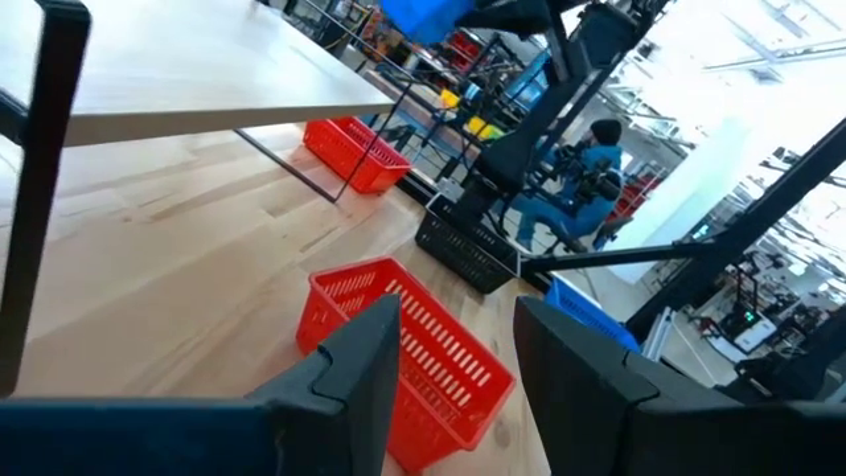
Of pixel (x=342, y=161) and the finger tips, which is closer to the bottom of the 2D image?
The finger tips are nearer the bottom of the 2D image than pixel (x=342, y=161).

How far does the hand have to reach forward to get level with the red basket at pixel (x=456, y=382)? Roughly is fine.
0.21 m along the approach axis.

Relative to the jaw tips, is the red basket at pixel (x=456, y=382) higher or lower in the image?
In the image, the red basket at pixel (x=456, y=382) appears lower than the jaw tips.

